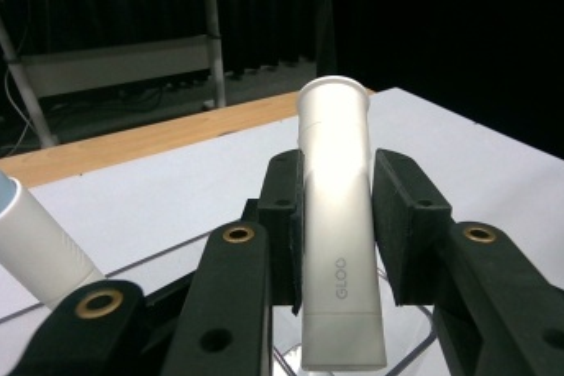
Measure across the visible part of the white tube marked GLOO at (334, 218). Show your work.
Physical span ≈ 8.4 cm
Endpoints: (325, 78), (345, 368)
Span in pixels = sqrt((345 - 325)^2 + (368 - 78)^2) = 291 px
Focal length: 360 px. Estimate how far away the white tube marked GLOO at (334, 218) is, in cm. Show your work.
Distance = focal length * physical span / span in pixels = 360 * 8.4 / 291 = 10.4 cm
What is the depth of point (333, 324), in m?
0.08
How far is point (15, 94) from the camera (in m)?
1.38
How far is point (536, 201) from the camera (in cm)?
30.8
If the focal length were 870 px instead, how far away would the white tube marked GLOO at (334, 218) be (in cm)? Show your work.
Distance = focal length * physical span / span in pixels = 870 * 8.4 / 291 = 25.1 cm
